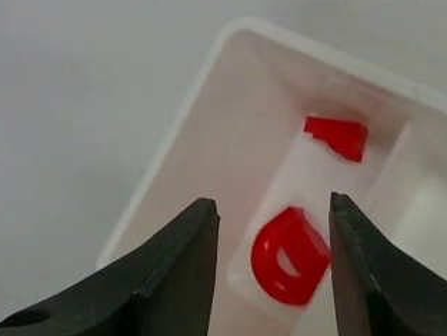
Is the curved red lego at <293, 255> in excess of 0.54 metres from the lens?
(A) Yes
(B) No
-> (B) No
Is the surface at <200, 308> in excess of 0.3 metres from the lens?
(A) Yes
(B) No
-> (B) No
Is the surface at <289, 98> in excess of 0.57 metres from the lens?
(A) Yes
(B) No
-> (B) No
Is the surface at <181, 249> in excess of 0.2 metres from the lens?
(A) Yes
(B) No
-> (B) No
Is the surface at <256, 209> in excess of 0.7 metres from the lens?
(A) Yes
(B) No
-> (B) No
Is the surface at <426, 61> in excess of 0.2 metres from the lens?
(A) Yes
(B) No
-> (A) Yes
